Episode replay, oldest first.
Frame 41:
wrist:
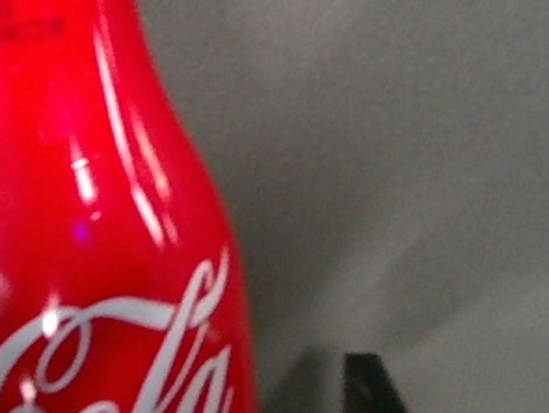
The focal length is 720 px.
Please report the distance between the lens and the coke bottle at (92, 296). About 10.7 cm from the camera.
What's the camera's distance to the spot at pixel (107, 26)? Roughly 10.8 cm.
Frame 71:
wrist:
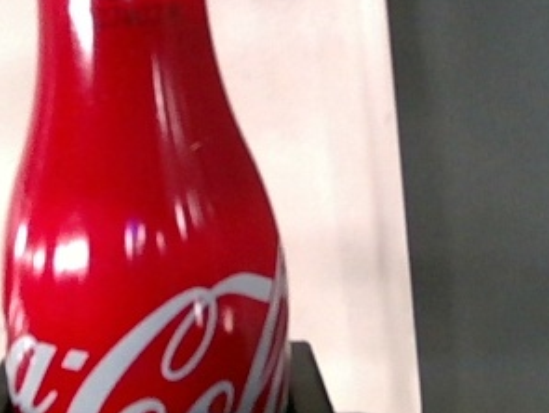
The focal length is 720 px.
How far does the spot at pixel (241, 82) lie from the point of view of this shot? Roughly 23.7 cm.
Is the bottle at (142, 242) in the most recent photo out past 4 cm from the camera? Yes.
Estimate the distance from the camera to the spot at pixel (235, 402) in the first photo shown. Estimated at 12.5 cm.
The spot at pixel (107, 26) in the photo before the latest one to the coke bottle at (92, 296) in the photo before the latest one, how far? Looks like 4.2 cm.
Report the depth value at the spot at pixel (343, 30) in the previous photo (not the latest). Its depth is about 14.8 cm.
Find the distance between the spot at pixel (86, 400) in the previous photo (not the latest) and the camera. That's 11.0 cm.
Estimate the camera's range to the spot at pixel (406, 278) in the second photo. Roughly 24.9 cm.
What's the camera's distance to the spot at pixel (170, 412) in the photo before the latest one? 11.4 cm or so.
